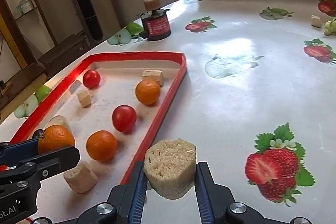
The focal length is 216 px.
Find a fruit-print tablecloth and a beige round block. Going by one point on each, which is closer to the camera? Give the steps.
Fruit-print tablecloth: pixel (285, 88), depth ≈ 26.4 cm
Beige round block: pixel (171, 173), depth ≈ 10.6 cm
Compare the depths: 10.6 < 26.4
Closer to the camera: beige round block
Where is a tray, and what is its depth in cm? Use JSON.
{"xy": [163, 109], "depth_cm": 25.9}
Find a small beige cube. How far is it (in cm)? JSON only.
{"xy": [315, 21], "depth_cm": 36.4}
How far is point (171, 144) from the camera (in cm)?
12.0
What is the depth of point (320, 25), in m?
0.363
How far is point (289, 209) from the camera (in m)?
0.158
